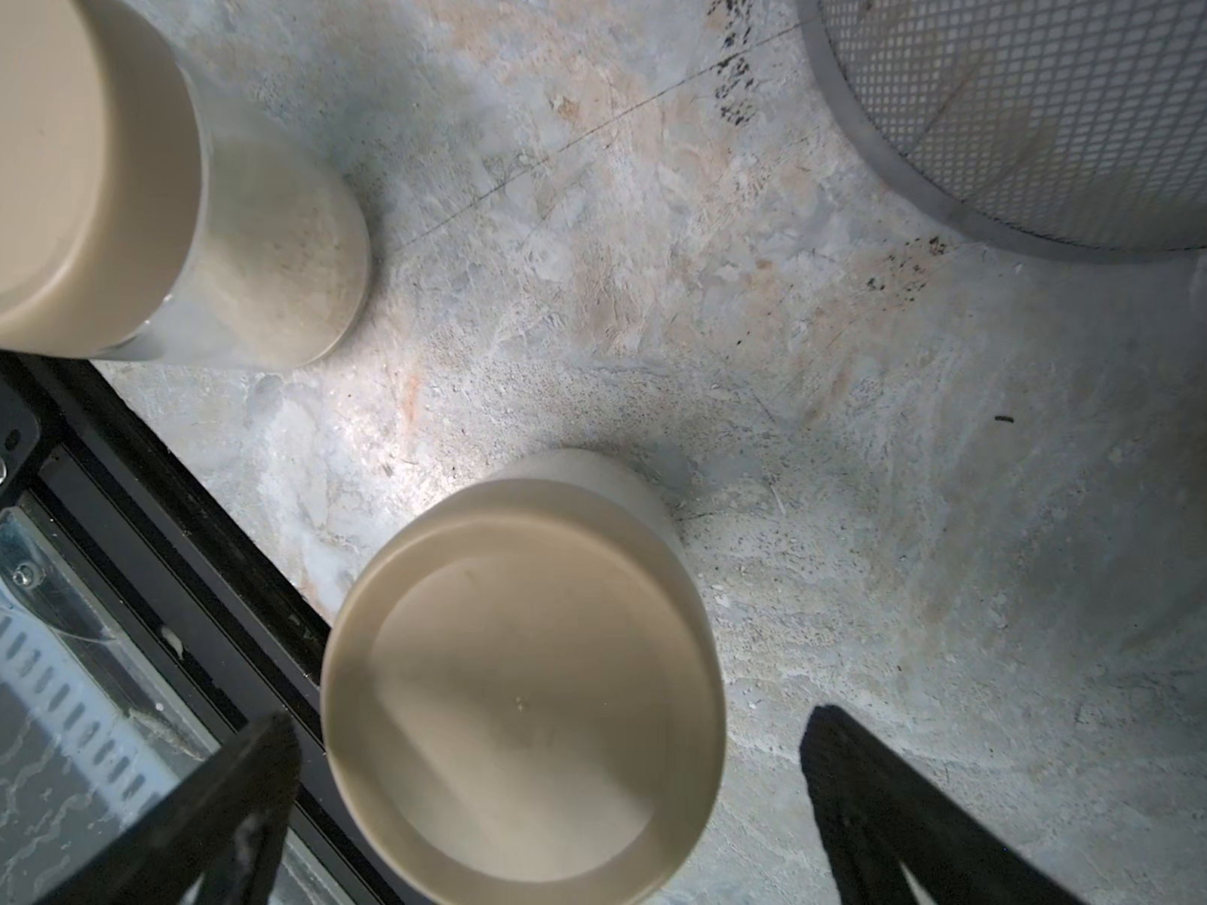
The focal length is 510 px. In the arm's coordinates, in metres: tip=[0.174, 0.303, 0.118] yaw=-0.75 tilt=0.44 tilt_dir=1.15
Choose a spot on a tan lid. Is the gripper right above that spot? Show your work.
Tan lid: at (526, 705)
Where the gripper would land: (547, 733)
Gap right in the image ≈ -0.004 m
Gap up in the image ≈ 0.004 m
Image right, in the arm's axes = (cos(yaw), sin(yaw)) = (cos(-0.75), sin(-0.75)) = (0.732, -0.682)
Image up, in the arm's axes = (-sin(yaw), cos(yaw)) = (0.682, 0.732)
Move = gap right × image right + gap up × image up = -0.004 × (0.732, -0.682) + 0.004 × (0.682, 0.732) = (0.000, 0.006) m
Goal = tip + move = (0.174, 0.303) + (0.000, 0.006) = (0.174, 0.309) m
Distance to move = √(0.000² + 0.006²) = 0.006 m
Lined up (within 0.02 m)? 0.006 < 0.02, so yes
